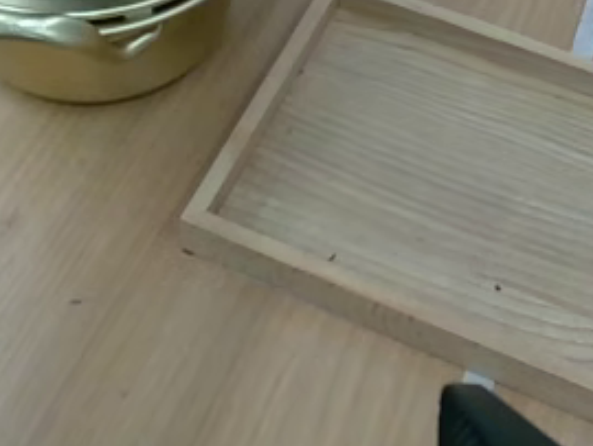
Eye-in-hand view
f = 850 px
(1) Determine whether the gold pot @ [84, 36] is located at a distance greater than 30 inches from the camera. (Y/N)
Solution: N
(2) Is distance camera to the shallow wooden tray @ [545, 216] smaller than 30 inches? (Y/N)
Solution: Y
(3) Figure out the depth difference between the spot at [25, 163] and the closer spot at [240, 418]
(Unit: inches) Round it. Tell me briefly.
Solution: Something like 2 inches.
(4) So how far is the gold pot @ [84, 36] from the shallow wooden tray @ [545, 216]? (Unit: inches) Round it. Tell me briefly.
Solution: Roughly 8 inches in a straight line.
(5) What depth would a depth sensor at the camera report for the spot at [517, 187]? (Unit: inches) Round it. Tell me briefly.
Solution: Looks like 15 inches.
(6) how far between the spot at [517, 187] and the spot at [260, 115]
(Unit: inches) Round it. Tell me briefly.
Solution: The distance is about 5 inches.
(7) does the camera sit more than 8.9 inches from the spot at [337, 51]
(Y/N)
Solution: Y
